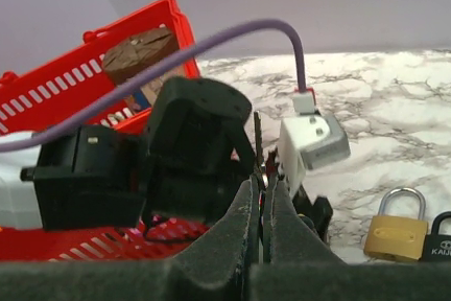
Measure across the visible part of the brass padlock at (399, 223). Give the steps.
Actual span ~ 6.5 cm
Endpoints: (373, 217), (427, 231)
Span in pixels = sqrt((427 - 373)**2 + (231 - 217)**2) = 56 px
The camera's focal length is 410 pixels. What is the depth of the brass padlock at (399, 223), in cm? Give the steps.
Depth = focal length * actual span / span in pixels = 410 * 6.5 / 56 = 47.6 cm
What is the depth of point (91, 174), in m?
0.295
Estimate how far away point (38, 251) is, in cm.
46.1
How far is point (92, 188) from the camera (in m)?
0.302
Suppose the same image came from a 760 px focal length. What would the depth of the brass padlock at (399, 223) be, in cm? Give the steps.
Depth = focal length * actual span / span in pixels = 760 * 6.5 / 56 = 88.2 cm
